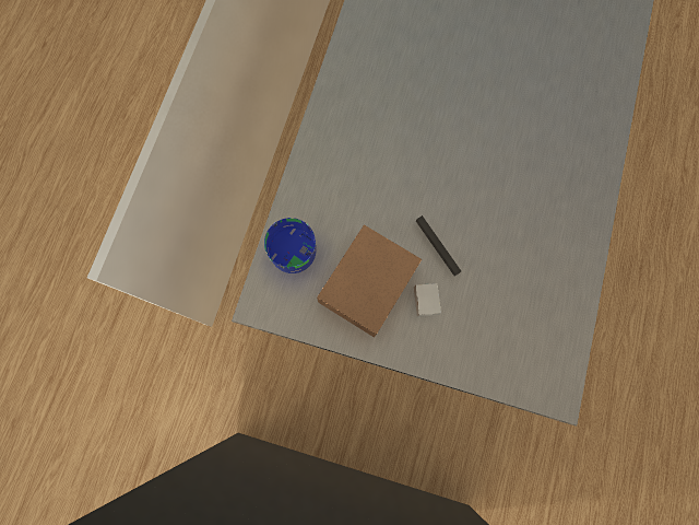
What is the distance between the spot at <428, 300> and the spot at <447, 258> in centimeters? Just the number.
12
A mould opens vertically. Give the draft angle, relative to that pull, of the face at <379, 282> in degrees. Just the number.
90
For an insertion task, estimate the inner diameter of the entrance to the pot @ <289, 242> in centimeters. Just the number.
11
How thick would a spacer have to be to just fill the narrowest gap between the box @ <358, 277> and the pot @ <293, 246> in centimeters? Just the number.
6
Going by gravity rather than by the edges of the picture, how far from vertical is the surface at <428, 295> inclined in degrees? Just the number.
90
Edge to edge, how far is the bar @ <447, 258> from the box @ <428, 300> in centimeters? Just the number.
5
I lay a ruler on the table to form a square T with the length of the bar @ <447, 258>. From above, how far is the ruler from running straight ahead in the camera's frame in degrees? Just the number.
57
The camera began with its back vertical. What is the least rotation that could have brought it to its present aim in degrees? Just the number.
77
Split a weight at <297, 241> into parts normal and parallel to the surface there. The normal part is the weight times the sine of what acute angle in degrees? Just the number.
90
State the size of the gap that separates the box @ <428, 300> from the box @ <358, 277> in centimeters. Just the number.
2
